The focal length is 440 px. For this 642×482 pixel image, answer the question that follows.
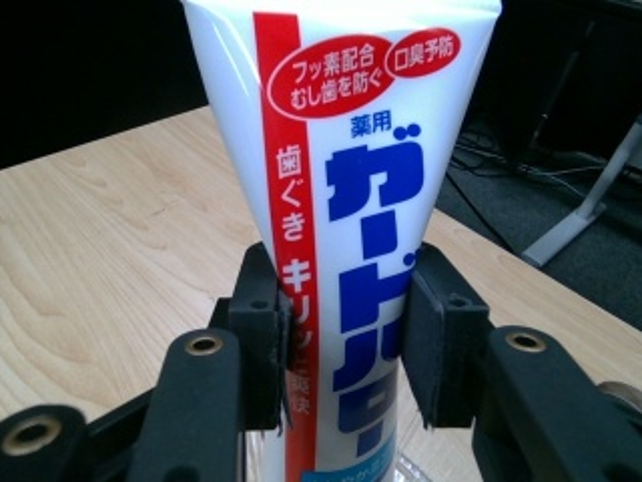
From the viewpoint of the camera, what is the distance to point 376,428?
10.1 cm

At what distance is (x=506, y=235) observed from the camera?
1.486m

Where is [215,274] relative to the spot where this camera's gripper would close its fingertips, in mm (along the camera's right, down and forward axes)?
(-94, 20, 254)

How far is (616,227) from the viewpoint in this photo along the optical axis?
60.98 inches

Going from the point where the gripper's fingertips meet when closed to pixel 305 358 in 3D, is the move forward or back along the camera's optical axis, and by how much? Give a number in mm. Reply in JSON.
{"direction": "back", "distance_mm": 25}

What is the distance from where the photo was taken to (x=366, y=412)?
0.317 feet

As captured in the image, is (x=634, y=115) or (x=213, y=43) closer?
(x=213, y=43)

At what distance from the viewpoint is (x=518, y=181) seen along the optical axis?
1.722 meters

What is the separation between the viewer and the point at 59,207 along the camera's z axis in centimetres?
40.4

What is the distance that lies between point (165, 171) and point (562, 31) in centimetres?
162.2

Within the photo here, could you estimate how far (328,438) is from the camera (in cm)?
9.6

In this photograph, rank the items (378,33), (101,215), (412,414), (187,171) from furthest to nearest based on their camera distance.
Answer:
(187,171), (101,215), (412,414), (378,33)

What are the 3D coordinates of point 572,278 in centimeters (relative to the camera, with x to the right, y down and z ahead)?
(76.3, 11.3, 134.7)

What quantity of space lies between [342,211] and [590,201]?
5.562ft

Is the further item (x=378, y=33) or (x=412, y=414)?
(x=412, y=414)

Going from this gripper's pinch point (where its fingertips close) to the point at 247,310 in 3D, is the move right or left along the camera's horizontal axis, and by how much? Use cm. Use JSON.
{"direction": "left", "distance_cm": 1.7}

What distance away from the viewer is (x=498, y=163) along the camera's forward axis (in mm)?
1807

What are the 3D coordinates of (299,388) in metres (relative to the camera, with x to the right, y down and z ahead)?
(-0.004, 0.031, 0.091)

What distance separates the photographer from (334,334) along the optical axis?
86 mm

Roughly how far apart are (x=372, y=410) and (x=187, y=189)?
15.33 inches

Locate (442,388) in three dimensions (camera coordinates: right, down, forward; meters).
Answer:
(0.022, 0.026, 0.078)

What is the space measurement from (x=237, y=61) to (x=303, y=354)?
0.181 feet

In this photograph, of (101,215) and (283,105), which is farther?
(101,215)

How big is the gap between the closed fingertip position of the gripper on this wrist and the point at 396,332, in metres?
0.026

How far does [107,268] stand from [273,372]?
1.085 feet

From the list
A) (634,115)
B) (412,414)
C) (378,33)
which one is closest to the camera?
(378,33)
